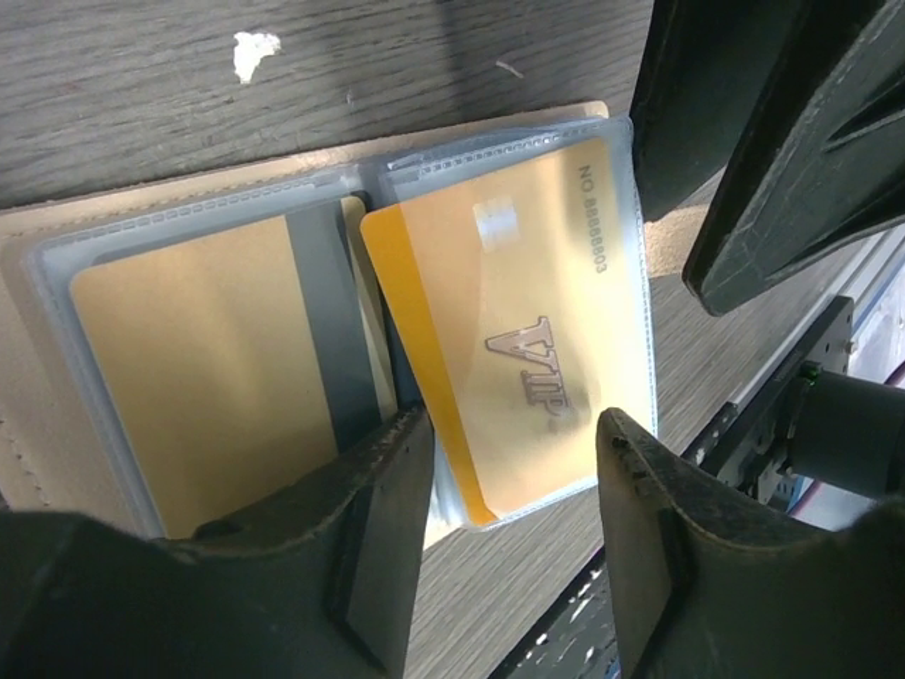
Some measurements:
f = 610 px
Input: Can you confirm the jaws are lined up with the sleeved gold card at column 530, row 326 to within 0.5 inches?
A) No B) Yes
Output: A
